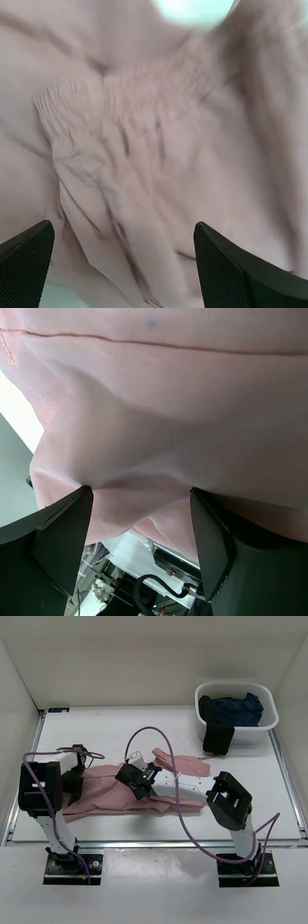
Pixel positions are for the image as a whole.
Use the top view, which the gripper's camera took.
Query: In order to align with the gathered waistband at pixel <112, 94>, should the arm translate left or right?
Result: left
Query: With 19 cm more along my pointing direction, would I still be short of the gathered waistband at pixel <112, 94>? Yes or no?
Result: No
